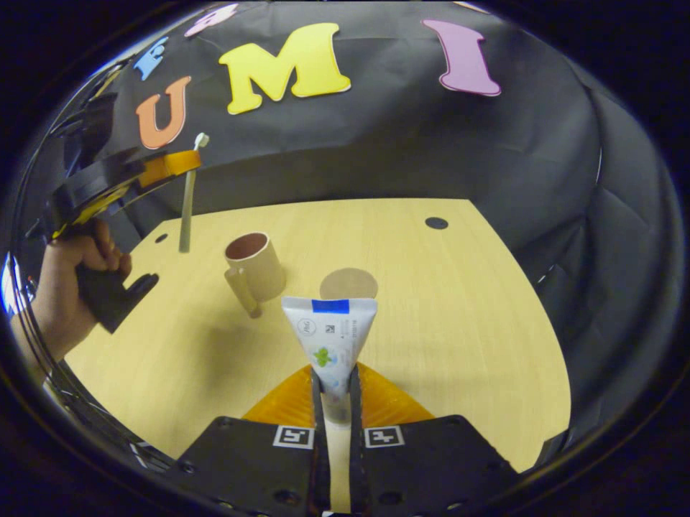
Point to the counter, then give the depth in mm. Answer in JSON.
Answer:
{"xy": [454, 322], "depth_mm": 285}

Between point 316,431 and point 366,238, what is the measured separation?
419mm

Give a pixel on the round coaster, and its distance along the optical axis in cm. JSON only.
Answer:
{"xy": [349, 282], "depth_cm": 36.3}

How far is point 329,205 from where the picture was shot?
0.597 metres

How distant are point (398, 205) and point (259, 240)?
375 millimetres

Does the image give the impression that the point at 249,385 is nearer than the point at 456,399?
No

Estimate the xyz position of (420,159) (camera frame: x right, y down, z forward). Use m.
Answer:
(0.193, -0.285, 0.515)

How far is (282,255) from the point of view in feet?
1.430

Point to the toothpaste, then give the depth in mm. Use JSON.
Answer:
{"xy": [328, 340], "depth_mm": 112}

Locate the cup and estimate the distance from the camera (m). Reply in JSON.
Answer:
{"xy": [256, 264], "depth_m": 0.297}

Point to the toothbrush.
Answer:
(188, 208)

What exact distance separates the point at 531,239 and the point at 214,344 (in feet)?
2.814

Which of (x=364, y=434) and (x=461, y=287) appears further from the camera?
(x=461, y=287)

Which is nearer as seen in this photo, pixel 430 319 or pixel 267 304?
pixel 430 319

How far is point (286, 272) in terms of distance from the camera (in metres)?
0.394

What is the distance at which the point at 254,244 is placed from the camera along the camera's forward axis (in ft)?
1.134

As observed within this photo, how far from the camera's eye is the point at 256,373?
243 mm

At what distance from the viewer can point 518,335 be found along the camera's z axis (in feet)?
0.810

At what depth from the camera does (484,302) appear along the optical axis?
30.5 centimetres

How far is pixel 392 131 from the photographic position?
472mm

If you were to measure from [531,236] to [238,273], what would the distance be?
2.561 feet

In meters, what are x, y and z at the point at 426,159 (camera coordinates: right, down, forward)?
(0.207, -0.285, 0.510)
